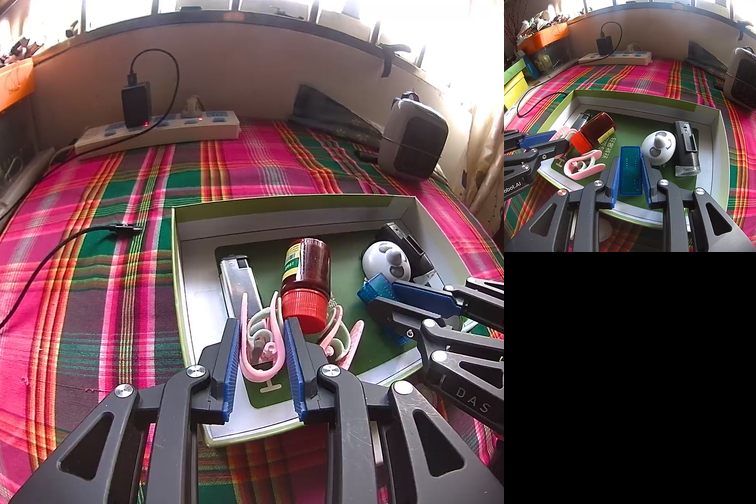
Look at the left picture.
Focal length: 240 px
[INFO] the open box @ (292, 204) depth: 183 mm
[INFO] the silver lighter @ (239, 280) depth: 153 mm
[INFO] the plaid cloth @ (103, 238) depth: 178 mm
